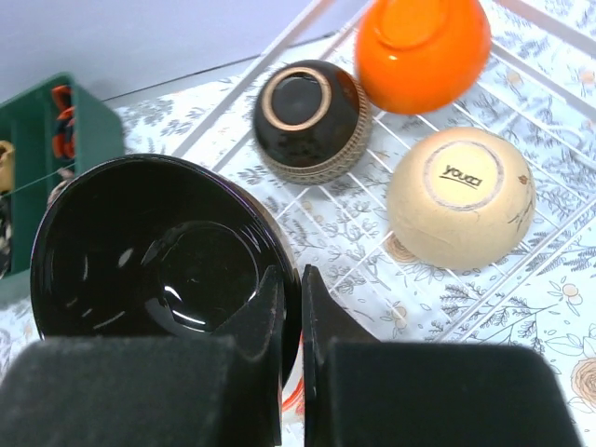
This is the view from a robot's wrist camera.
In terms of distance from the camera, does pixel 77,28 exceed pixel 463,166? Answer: yes
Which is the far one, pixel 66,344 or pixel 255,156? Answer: pixel 255,156
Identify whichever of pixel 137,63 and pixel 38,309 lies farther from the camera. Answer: pixel 137,63
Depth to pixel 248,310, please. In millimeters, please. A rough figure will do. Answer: 97mm
